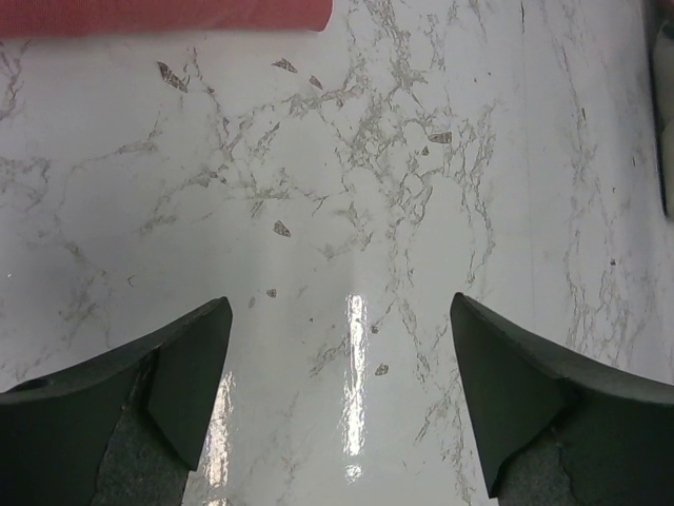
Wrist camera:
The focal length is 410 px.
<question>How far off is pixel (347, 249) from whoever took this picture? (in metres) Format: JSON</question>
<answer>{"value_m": 0.241}</answer>
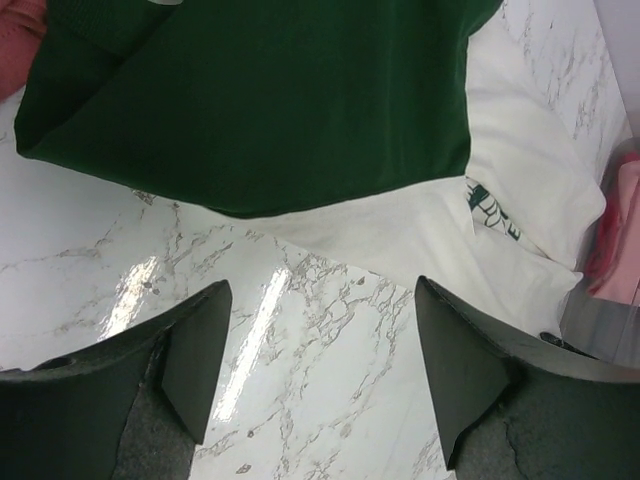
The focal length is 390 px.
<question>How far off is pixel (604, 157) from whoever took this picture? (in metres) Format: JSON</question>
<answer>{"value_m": 0.589}</answer>
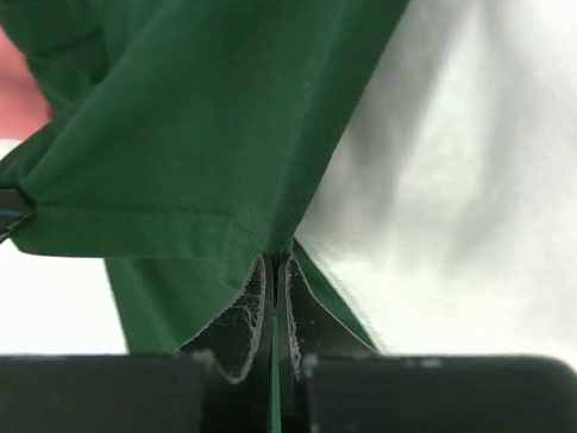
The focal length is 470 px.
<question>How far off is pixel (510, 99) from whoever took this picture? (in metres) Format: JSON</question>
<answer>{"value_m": 0.143}</answer>
